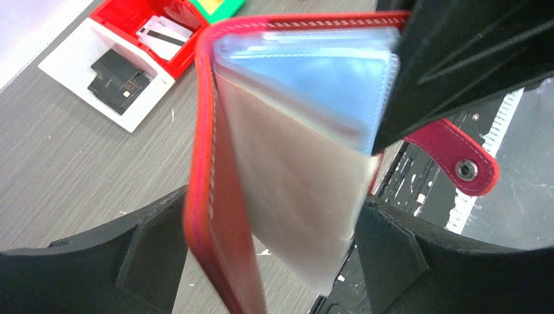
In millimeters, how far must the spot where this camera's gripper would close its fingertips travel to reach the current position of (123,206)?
412

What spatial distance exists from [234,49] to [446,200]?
459 millimetres

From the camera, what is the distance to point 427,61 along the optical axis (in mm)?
101

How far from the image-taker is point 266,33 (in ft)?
0.33

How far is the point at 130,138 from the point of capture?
0.50 m

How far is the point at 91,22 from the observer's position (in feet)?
1.60

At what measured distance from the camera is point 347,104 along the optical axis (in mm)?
104

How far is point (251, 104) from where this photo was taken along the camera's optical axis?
0.315 ft

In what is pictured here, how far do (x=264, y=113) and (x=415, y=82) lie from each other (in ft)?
0.19

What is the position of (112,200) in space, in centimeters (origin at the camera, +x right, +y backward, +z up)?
(-27.7, -47.2, -7.0)

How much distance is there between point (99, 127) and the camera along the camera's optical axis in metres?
0.51

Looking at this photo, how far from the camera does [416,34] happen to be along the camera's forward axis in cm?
9.7

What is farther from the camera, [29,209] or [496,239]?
[29,209]

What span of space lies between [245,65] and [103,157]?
1.639 feet

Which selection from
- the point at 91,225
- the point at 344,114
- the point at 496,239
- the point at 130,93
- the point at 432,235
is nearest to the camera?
the point at 432,235

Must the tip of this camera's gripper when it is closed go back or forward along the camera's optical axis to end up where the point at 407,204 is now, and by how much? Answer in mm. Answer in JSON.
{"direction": "forward", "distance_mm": 296}

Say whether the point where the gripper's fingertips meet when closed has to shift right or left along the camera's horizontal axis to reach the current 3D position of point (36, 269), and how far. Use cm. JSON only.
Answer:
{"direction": "left", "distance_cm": 4.1}

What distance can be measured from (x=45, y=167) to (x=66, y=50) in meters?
0.21

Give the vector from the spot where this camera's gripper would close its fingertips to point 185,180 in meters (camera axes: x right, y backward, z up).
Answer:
(-0.151, -0.327, -0.018)

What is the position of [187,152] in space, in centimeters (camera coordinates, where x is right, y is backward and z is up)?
(-15.6, -49.1, 1.2)

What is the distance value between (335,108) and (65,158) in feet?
1.84

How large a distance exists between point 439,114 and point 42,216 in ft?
1.95

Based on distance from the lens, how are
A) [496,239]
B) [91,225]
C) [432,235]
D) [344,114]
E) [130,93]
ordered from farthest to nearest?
[130,93] → [91,225] → [496,239] → [344,114] → [432,235]

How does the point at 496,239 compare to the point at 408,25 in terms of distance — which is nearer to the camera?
the point at 408,25

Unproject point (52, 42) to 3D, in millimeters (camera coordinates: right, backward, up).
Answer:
(-465, -579, 241)

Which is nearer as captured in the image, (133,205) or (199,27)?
(133,205)

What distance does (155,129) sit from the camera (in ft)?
1.67
